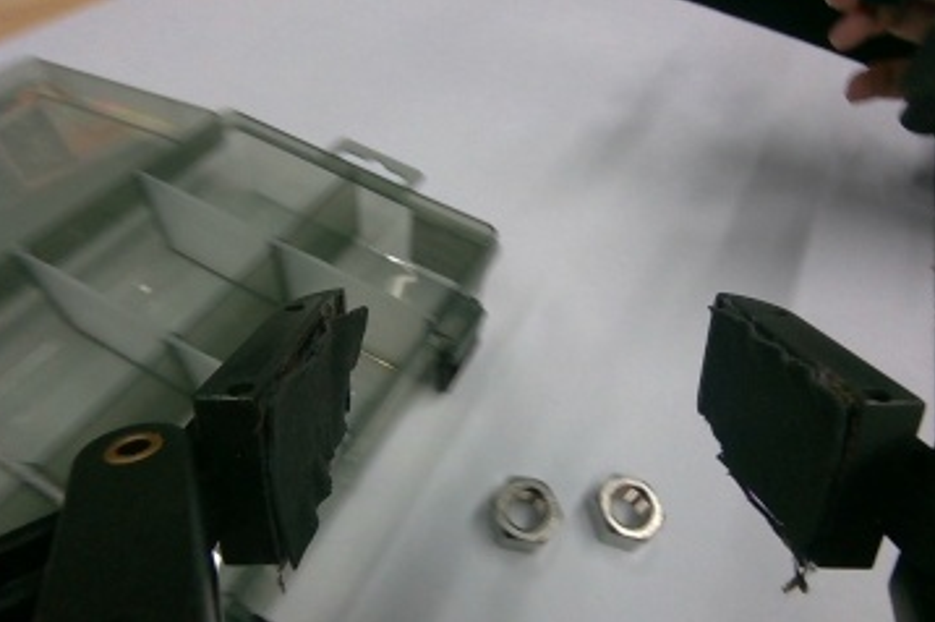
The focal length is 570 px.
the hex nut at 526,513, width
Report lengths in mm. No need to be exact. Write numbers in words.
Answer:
twenty-three millimetres
